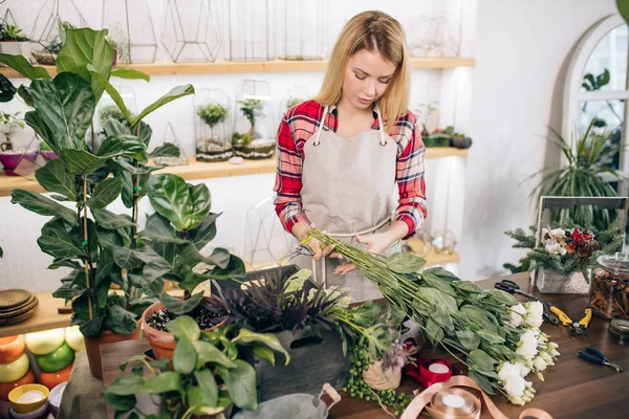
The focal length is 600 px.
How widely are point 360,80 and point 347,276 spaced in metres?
0.74

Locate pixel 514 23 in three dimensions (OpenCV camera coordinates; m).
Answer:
(1.15, -1.07, 3.44)

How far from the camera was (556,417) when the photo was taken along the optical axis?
1324 mm

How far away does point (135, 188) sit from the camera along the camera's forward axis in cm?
196

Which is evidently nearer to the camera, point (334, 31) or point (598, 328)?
point (598, 328)

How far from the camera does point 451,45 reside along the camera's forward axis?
3.44 m

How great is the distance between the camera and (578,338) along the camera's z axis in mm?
1698

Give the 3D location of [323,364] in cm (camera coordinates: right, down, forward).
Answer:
(2, 34, 132)

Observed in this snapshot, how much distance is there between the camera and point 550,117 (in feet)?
12.2

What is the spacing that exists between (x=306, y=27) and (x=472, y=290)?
203 cm

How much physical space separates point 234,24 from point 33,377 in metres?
2.09

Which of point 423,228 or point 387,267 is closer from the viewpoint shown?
point 387,267

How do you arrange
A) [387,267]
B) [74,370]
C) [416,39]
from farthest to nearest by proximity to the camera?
[416,39]
[74,370]
[387,267]

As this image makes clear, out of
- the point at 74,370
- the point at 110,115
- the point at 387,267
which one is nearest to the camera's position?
the point at 387,267

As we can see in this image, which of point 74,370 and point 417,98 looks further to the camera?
point 417,98

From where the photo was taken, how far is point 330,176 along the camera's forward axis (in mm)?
2207

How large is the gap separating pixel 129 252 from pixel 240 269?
46 centimetres

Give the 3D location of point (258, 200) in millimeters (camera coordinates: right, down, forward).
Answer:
(-329, -52, 3494)

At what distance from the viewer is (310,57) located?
3.12 m

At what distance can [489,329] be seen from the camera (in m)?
1.45

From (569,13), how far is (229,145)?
2.21 m

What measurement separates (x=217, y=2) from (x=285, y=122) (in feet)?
3.75

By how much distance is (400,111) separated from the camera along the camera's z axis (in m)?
2.18
